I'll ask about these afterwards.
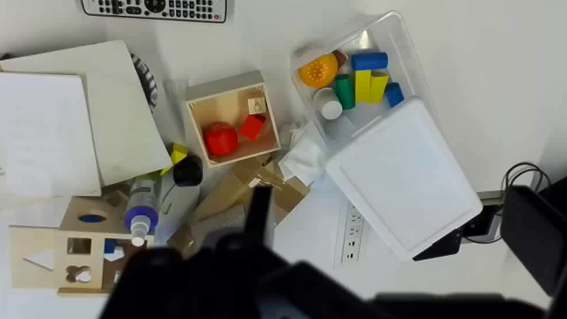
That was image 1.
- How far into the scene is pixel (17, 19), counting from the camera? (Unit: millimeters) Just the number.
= 633
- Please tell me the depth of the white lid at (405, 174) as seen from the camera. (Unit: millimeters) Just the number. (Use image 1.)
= 725
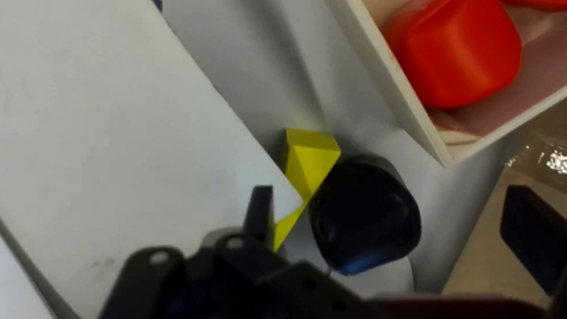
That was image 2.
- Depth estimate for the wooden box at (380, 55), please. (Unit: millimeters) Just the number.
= 157
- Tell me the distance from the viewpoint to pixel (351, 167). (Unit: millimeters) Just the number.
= 207
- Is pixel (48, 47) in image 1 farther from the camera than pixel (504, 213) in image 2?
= yep
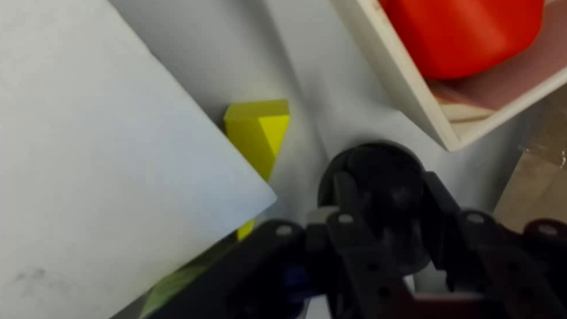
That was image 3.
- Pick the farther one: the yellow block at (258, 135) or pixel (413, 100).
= yellow block at (258, 135)
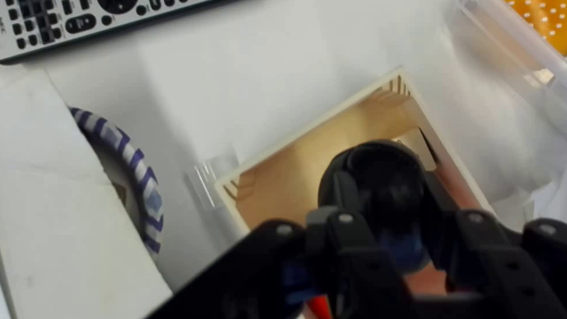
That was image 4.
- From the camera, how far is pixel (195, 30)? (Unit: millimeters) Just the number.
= 303
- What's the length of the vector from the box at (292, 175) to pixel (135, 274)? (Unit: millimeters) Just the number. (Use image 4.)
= 115
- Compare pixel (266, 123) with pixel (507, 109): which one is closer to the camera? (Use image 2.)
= pixel (507, 109)
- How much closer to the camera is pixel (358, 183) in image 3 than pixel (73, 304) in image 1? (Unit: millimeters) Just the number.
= 743
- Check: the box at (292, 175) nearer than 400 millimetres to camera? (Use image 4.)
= yep
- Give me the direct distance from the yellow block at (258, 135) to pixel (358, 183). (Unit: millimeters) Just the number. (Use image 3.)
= 43
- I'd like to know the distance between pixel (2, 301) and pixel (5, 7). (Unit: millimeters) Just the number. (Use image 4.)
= 192
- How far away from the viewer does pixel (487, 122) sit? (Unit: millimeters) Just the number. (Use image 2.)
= 178
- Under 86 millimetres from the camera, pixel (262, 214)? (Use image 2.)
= nope
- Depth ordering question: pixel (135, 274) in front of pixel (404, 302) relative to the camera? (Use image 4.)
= nope
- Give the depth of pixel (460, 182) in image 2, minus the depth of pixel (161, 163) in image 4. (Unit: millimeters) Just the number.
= -65
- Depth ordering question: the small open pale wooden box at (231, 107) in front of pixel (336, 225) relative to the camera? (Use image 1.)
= yep
